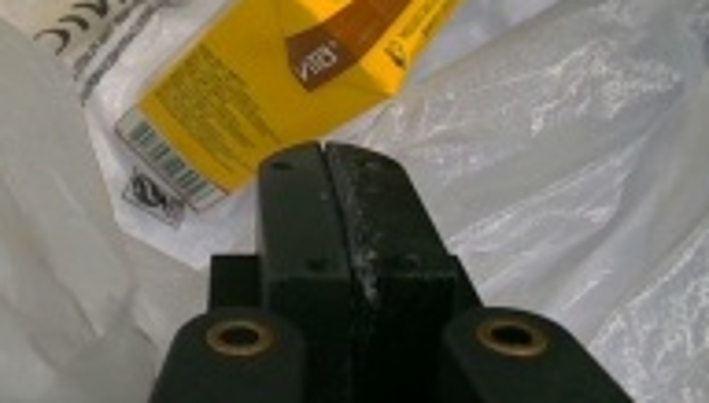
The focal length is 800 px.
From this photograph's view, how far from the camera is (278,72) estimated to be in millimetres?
198

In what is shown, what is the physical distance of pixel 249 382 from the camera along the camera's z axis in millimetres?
69

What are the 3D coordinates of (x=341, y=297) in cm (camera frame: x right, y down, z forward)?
(-0.2, 1.0, 8.5)

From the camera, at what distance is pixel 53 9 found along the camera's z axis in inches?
10.00

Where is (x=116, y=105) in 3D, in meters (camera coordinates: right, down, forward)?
(-0.080, -0.032, 0.259)

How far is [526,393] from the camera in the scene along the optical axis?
0.231 ft

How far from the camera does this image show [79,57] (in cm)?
25.4

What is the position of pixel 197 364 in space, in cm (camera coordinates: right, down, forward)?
(-1.4, 1.4, 6.9)

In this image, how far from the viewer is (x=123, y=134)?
25.4 centimetres

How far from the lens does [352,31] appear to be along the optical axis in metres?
0.18

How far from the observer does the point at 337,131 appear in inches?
8.94

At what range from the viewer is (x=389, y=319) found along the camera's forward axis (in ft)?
0.28
